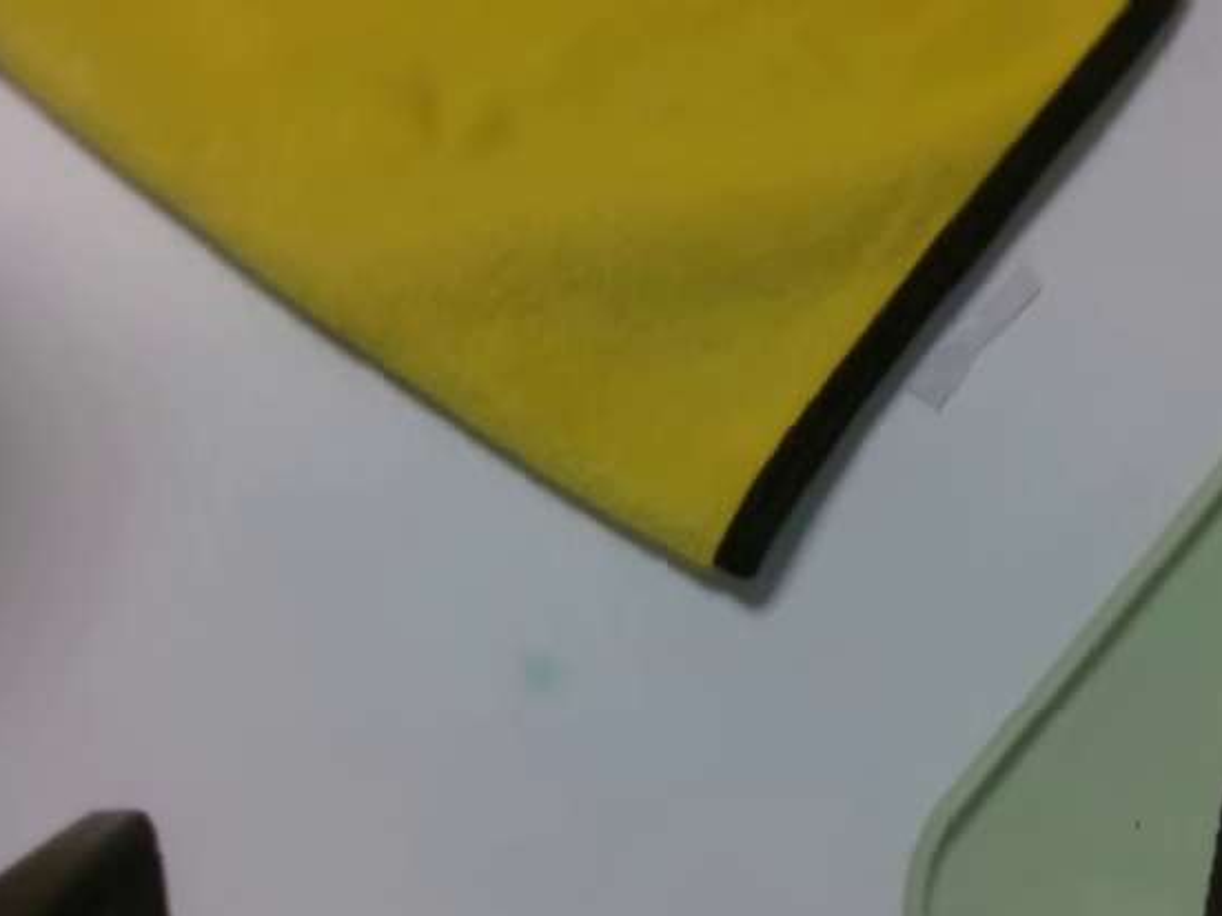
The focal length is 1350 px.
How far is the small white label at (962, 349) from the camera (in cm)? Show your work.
Real span ≈ 4.1 cm
Edges: (920, 400), (1030, 269)
Apparent span = √((1030 - 920)² + (400 - 269)²) = 171 px
Distance from the camera = focal length · real span / apparent span = 1350 · 4.1 / 171 = 32.4 cm
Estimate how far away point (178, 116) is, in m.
0.27
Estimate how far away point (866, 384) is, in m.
0.30
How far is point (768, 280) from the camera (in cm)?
29.1
